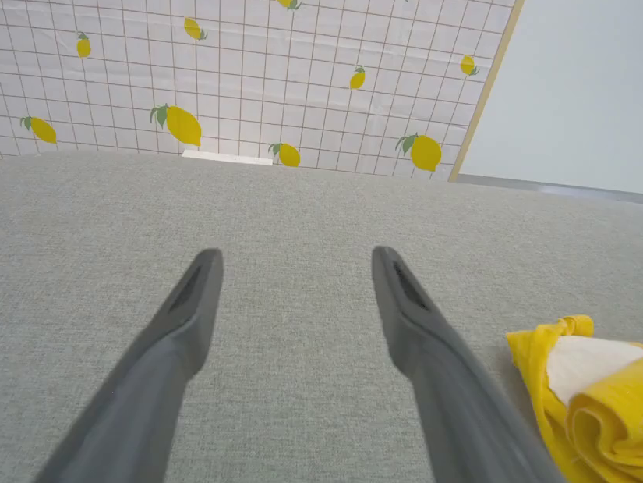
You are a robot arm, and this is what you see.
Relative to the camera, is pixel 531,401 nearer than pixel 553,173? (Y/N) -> Y
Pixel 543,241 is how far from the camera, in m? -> Pixel 543,241 sits 0.360 meters from the camera.
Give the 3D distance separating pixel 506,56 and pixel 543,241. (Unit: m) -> Pixel 506,56 and pixel 543,241 sit about 0.851 meters from each other.
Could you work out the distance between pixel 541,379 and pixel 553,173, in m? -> The vector from pixel 541,379 to pixel 553,173 has a length of 1.218 meters.
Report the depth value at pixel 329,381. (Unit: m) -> Seen from the camera, pixel 329,381 lies at a depth of 0.211 meters.
